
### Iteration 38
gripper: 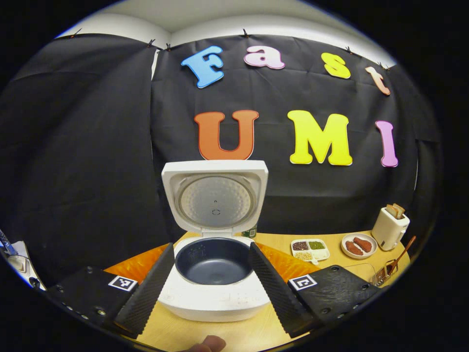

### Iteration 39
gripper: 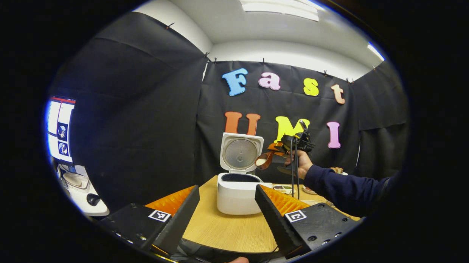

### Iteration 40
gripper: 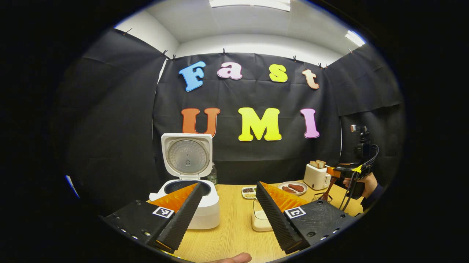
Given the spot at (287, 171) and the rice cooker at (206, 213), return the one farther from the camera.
The spot at (287, 171)
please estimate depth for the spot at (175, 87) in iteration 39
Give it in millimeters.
Approximately 783 millimetres
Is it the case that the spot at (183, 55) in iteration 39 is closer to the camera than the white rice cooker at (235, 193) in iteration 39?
No
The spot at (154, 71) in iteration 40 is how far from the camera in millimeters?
Approximately 718 millimetres
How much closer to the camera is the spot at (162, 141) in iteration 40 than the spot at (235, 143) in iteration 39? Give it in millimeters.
197 millimetres
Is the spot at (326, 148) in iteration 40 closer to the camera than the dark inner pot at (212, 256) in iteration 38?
No
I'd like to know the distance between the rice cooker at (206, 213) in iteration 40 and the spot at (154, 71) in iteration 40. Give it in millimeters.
Approximately 1195 millimetres
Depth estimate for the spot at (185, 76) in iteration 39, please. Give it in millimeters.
Approximately 857 millimetres
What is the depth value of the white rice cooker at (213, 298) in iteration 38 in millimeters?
Approximately 176 millimetres
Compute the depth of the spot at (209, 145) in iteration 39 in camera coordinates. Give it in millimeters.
Approximately 1028 millimetres
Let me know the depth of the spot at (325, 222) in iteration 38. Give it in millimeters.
Approximately 697 millimetres
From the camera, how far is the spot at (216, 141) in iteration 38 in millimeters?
Approximately 730 millimetres
